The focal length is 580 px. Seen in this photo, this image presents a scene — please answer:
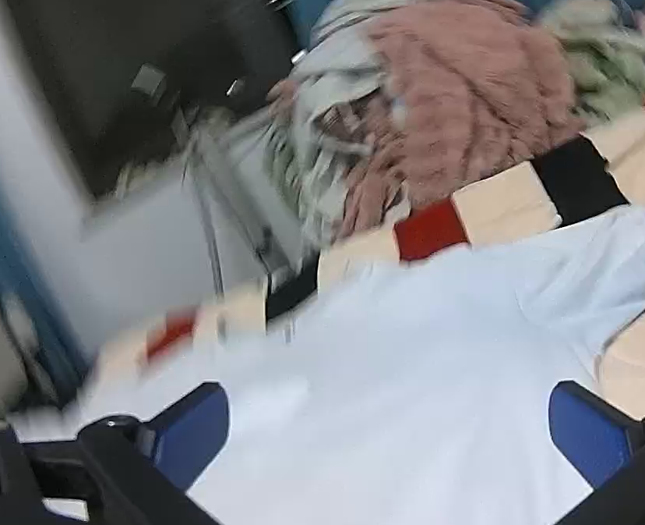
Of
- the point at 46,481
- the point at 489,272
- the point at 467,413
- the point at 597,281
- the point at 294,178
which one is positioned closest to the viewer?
the point at 46,481

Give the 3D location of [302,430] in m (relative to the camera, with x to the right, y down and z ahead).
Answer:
(-0.019, 0.143, 0.478)

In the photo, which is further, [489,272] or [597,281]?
[489,272]

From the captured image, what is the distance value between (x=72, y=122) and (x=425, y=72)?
1358mm

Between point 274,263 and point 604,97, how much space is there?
3.311 ft

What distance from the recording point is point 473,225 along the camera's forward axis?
69.9 centimetres

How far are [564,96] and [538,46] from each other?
0.441ft

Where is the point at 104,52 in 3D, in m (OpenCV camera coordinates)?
(-0.789, -0.732, 1.859)

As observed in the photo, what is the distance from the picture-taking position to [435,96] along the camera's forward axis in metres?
1.190

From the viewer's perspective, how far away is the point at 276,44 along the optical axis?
184.2 cm

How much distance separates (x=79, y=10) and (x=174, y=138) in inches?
23.97

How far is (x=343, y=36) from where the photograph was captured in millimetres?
1370

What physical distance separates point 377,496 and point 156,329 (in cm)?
59.8

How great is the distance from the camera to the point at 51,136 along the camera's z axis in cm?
187.7

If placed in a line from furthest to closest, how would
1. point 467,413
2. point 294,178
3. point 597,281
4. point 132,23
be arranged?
point 132,23, point 294,178, point 597,281, point 467,413

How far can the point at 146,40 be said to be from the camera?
1848mm

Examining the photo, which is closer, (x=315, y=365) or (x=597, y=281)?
(x=597, y=281)

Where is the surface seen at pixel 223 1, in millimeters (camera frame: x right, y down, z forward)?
(-352, -874, 1804)

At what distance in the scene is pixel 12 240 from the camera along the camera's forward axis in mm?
1924

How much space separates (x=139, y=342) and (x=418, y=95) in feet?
2.516

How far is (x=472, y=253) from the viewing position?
0.624m

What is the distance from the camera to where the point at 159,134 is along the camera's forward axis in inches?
76.48
